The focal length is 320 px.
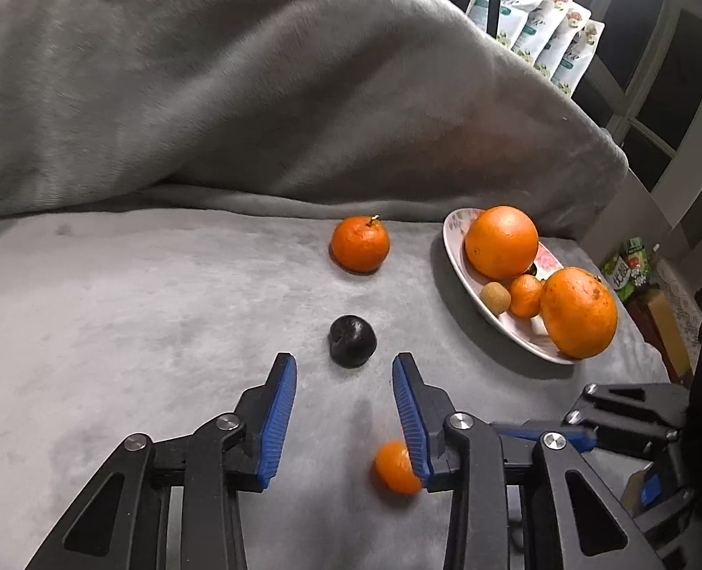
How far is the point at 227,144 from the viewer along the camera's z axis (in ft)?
0.626

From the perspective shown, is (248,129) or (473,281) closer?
(248,129)

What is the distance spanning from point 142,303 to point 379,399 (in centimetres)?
14.2

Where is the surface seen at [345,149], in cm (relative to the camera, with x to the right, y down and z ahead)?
(-0.4, -10.6, 23.2)

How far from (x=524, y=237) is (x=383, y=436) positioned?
193 millimetres

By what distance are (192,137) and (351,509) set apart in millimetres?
226

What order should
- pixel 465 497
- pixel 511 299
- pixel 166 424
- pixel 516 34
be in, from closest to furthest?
pixel 465 497 < pixel 166 424 < pixel 511 299 < pixel 516 34

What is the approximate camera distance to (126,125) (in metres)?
0.142

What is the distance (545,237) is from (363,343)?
39.0 centimetres

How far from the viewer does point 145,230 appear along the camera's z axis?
181 millimetres

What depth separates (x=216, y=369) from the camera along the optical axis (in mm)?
144

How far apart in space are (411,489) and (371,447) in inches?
1.23

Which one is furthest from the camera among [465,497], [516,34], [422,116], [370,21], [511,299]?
[516,34]

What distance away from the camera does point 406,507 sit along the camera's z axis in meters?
0.126

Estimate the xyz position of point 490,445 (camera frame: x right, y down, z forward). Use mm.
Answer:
(35, 40, 67)

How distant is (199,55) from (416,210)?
238 millimetres

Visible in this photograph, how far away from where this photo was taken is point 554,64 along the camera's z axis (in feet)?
1.186

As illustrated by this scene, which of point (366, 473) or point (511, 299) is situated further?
point (511, 299)

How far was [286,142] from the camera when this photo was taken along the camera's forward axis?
0.705 feet

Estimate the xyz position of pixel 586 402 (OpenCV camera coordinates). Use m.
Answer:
(0.124, 0.062, 0.124)

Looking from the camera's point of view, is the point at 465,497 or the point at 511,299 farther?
the point at 511,299

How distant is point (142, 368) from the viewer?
12.8 cm

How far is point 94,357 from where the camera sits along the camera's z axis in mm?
119
